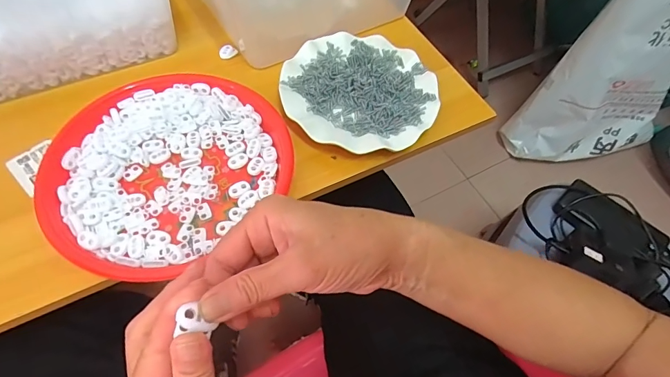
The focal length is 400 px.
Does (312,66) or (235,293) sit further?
(312,66)

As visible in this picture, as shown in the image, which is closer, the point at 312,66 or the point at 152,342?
the point at 152,342

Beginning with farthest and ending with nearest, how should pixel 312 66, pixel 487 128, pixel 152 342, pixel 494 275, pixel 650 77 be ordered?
pixel 487 128 → pixel 650 77 → pixel 312 66 → pixel 494 275 → pixel 152 342

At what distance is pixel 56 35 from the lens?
1.377 ft

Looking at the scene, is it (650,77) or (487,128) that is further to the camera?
(487,128)

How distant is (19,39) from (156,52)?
0.435ft

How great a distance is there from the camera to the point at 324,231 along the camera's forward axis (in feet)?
0.71

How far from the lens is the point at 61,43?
424 mm

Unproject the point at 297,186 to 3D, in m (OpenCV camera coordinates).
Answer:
(-0.042, -0.003, 0.438)

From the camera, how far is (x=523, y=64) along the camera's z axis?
1154 millimetres

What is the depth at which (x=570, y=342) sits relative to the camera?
27.2 cm

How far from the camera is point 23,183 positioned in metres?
0.40

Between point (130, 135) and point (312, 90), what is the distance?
202 millimetres

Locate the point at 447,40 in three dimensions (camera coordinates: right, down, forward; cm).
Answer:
(32.2, -42.5, 113.5)

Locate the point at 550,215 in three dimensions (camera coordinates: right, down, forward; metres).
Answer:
(0.345, 0.044, 0.636)

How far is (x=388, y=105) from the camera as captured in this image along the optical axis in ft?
1.50

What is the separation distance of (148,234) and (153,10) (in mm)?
258

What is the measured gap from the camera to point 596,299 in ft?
0.92

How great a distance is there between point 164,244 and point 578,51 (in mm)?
850

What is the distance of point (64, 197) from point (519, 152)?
3.168ft

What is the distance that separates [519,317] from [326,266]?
145 millimetres

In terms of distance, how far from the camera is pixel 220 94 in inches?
17.54

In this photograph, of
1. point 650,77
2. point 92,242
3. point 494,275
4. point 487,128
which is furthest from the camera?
point 487,128
